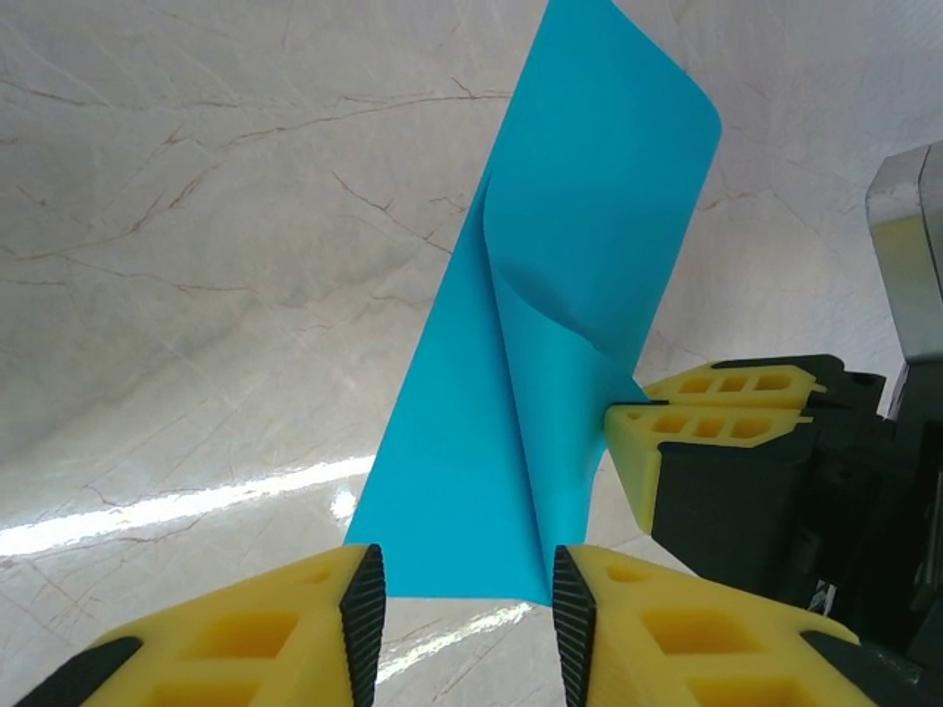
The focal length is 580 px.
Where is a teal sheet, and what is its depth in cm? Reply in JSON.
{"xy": [479, 485], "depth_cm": 18.6}
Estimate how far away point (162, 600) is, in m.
0.13
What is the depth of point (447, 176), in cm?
15.3
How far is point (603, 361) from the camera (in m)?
0.19
